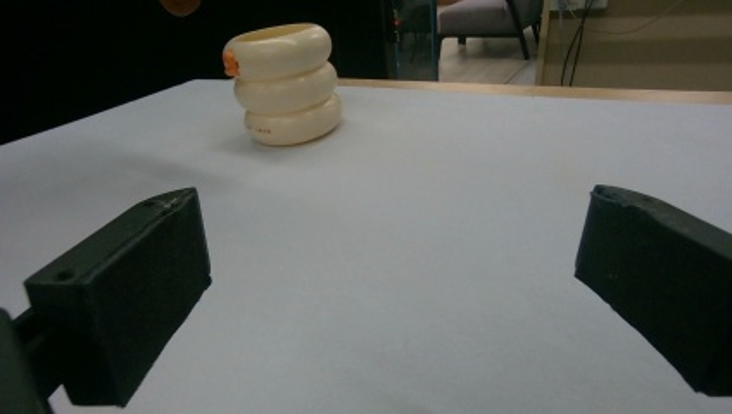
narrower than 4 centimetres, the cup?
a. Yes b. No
b. No
